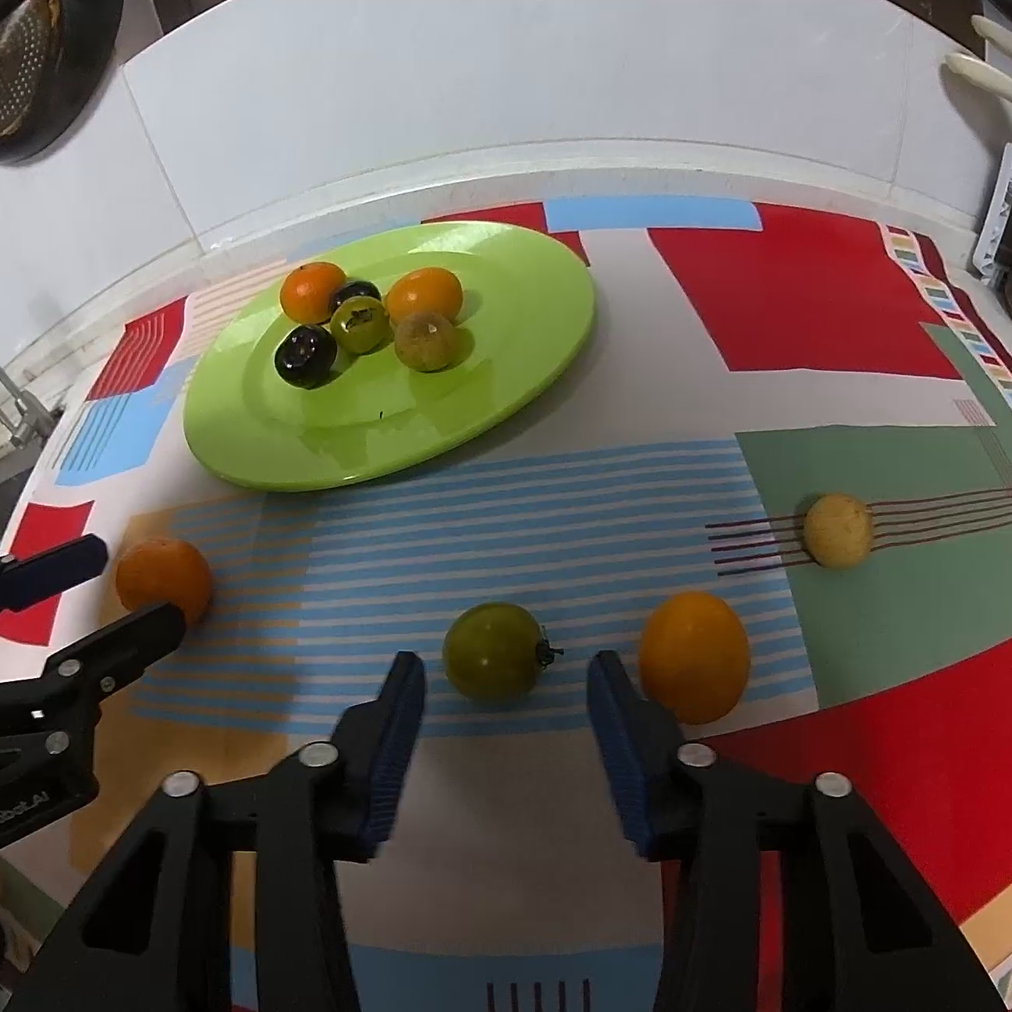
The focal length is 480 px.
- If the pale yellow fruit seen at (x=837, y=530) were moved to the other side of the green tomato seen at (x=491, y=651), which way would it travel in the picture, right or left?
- Left.
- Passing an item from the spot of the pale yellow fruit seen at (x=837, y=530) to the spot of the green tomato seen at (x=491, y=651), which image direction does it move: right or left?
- Left.
